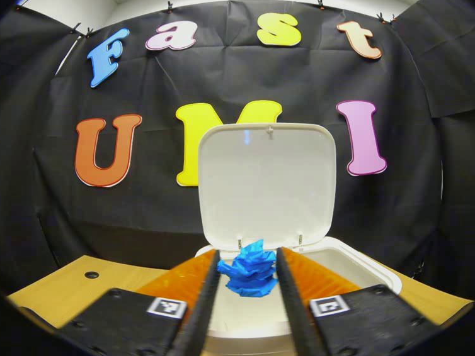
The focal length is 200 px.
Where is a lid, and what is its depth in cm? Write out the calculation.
Location: (266, 161)
Opposite edges: (198, 187), (334, 187)
Apparent size = 334 − 198 = 136 px
True size ≈ 17.8 cm
Depth = focal length × true size / apparent size = 200 × 17.8 / 136 = 26.2 cm
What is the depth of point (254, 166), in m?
0.25
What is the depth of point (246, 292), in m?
0.12
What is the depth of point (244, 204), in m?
0.25
